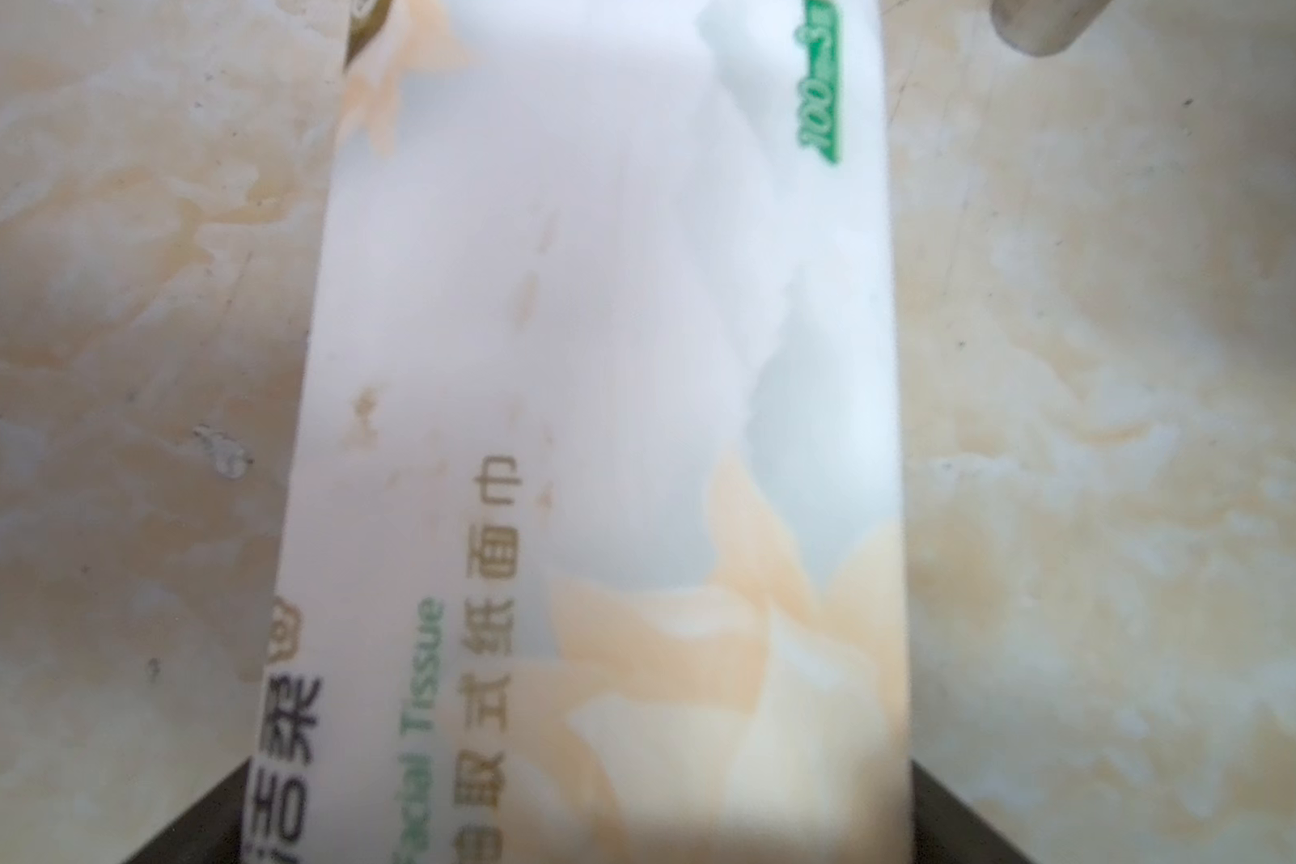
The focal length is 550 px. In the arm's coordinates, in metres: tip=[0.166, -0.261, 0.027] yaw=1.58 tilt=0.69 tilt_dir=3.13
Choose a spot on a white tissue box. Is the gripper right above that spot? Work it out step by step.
White tissue box: pixel (596, 374)
Spot straight below the gripper: (570, 725)
Gap right in the image ≈ 0.003 m
Gap up in the image ≈ 0.055 m
Image right, in the arm's axes = (cos(yaw), sin(yaw)) = (cos(1.58), sin(1.58)) = (-0.009, 1.000)
Image up, in the arm's axes = (-sin(yaw), cos(yaw)) = (-1.000, -0.009)
Move = gap right × image right + gap up × image up = 0.003 × (-0.009, 1.000) + 0.055 × (-1.000, -0.009) = (-0.055, 0.003) m
Target = tip + move = (0.166, -0.261) + (-0.055, 0.003) = (0.111, -0.258) m
Length of the move = √((-0.055)² + 0.003²) = 0.055 m
Lined up (within 0.02 m)? 0.055 ≥ 0.02, so no
